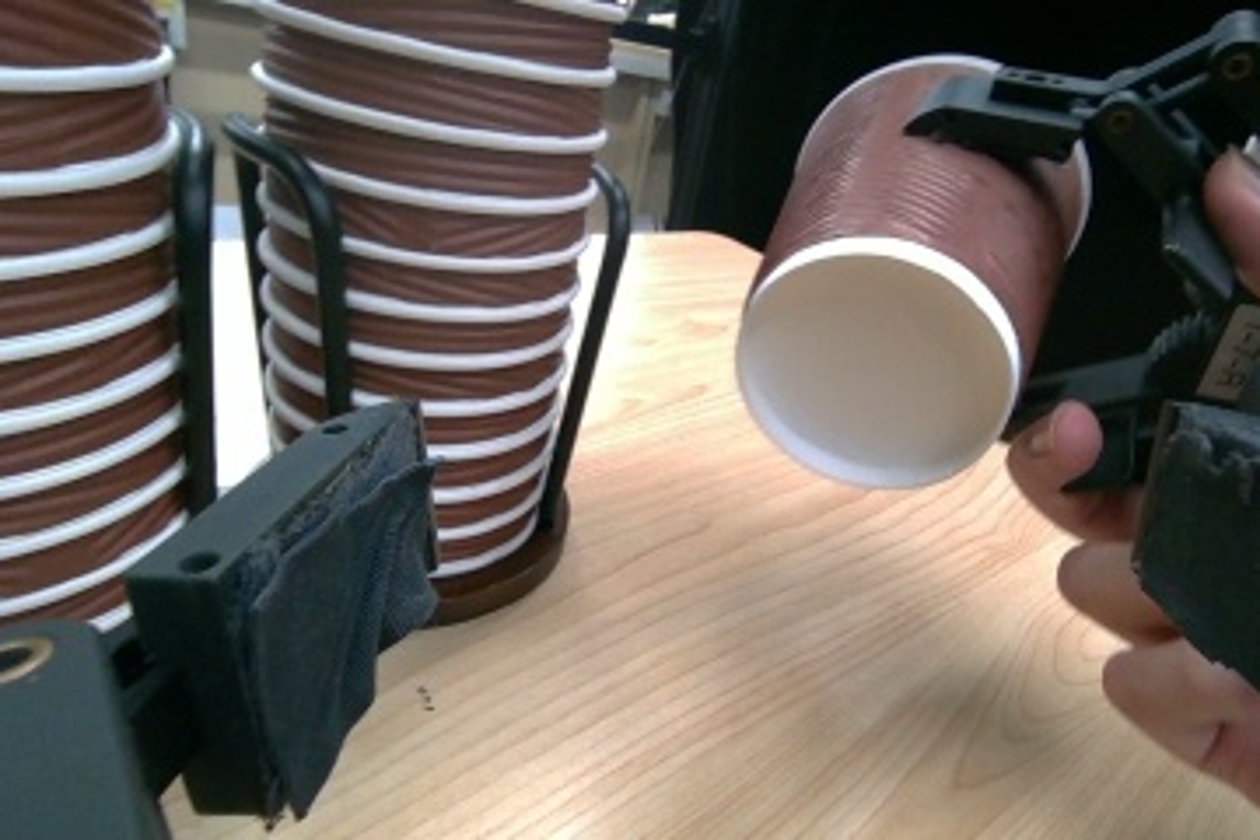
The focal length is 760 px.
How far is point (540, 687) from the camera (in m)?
0.216
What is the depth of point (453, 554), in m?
0.226
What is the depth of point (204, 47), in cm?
132.2
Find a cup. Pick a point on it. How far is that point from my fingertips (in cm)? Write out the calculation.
Where the fingertips would meet: at (771, 470), depth ≈ 11.4 cm
Cup: at (894, 299), depth ≈ 15.2 cm
Forward = object depth - fingertip depth = 15.2 - 11.4 = 3.8 cm
Right of the fingertips ≈ 2.8 cm
Down from the fingertips ≈ -3.2 cm
Straight-line distance = sqrt(forward^2 + right^2 + down^2) = sqrt(3.8^2 + 2.8^2 + (-3.2)^2) = 5.7 cm
